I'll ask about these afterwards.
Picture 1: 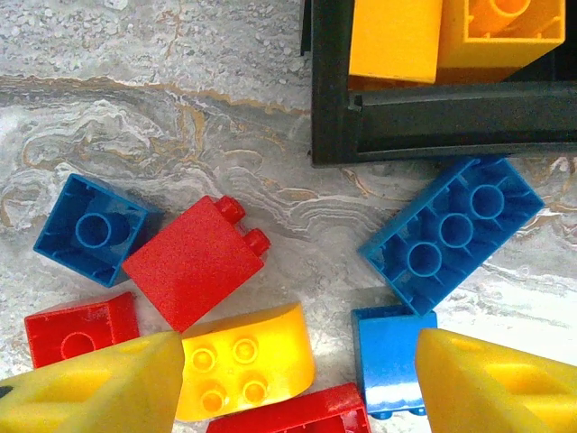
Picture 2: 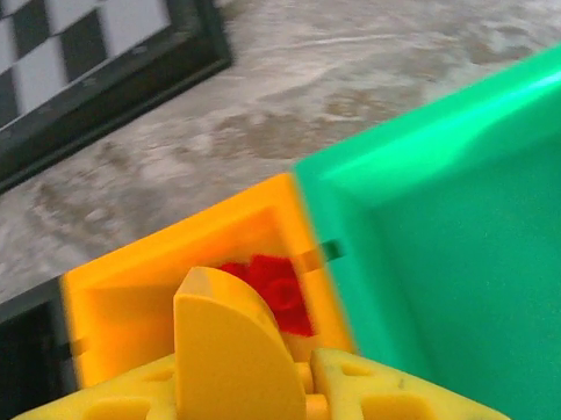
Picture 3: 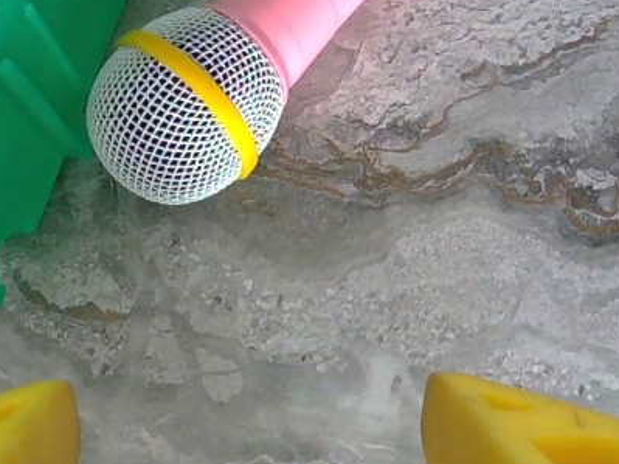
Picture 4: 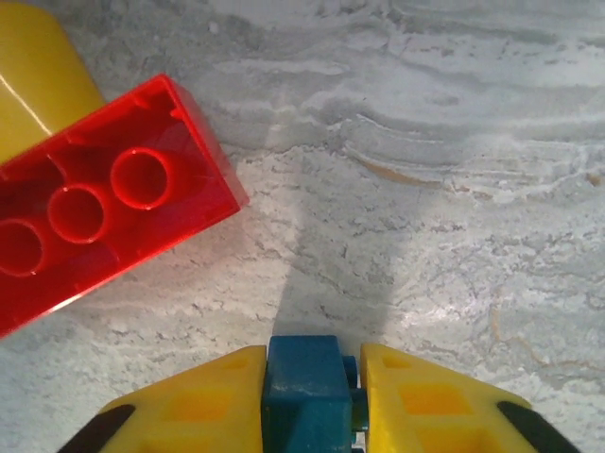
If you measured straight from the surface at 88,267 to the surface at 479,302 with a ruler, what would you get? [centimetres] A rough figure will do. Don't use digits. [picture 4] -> Ten centimetres
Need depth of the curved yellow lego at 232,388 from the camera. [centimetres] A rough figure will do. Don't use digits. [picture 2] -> Seven centimetres
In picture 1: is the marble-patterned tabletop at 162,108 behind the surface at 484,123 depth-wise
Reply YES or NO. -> YES
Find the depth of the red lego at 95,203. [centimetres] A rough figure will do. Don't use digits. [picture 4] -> Eight centimetres
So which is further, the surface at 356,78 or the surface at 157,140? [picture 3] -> The surface at 356,78
